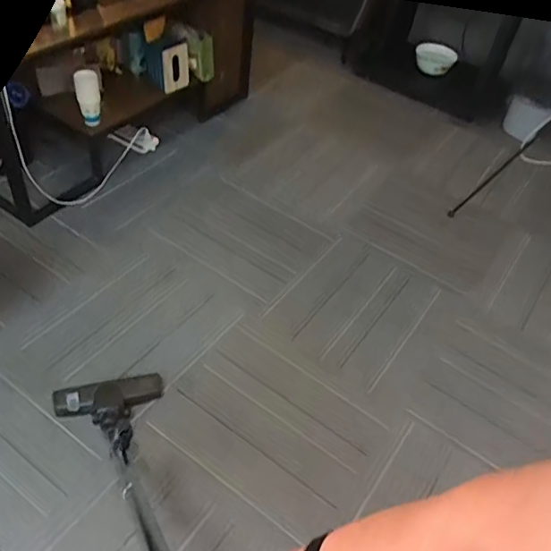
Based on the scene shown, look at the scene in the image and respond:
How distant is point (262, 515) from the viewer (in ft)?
4.04

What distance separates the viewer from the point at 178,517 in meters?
1.26

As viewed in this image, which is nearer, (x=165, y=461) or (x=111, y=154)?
(x=165, y=461)

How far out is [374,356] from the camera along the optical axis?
1618 mm

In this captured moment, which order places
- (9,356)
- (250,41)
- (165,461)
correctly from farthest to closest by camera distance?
(250,41)
(9,356)
(165,461)

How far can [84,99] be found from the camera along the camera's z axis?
1.72 metres

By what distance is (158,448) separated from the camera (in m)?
1.31

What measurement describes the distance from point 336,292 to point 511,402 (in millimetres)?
576

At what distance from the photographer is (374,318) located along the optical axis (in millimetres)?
1661

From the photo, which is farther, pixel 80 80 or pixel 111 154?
pixel 111 154

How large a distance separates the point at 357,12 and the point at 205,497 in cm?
166.6

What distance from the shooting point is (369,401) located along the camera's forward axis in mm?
1467

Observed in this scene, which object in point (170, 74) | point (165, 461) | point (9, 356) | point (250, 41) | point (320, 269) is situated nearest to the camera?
point (165, 461)

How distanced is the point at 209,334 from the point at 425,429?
24.86 inches

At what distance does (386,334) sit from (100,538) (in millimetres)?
942

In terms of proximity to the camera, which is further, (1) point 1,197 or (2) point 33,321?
(1) point 1,197

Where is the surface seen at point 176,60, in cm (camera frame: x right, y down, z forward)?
(-33.2, -72.2, 185.1)

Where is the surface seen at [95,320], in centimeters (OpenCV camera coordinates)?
(-49.7, 12.5, 151.9)

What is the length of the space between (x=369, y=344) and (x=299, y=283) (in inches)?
11.19

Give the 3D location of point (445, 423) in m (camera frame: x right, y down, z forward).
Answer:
(0.455, 0.395, 1.472)

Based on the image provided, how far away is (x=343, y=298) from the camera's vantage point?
164.1cm

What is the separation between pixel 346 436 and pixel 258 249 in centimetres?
67.0

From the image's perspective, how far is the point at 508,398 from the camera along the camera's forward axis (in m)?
1.55
